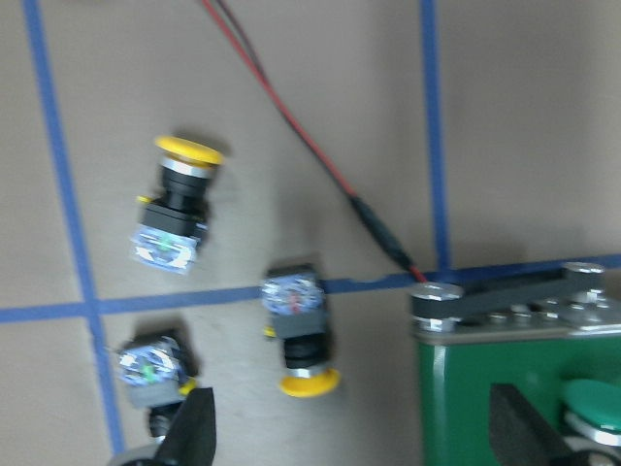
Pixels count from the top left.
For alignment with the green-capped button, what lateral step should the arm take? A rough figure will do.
5 inches right
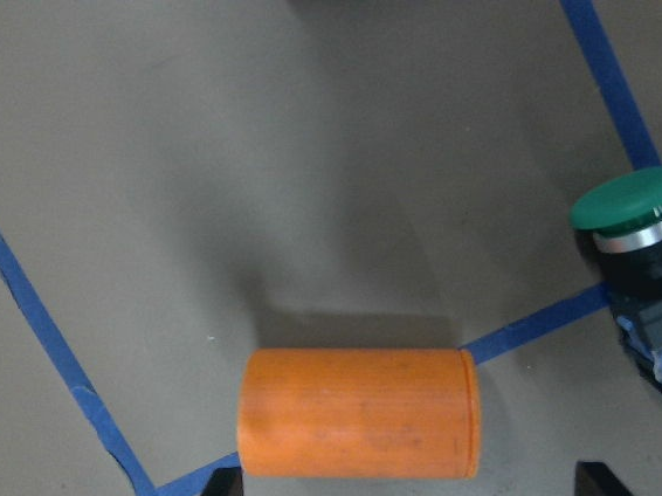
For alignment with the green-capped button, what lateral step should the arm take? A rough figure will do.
3 inches right
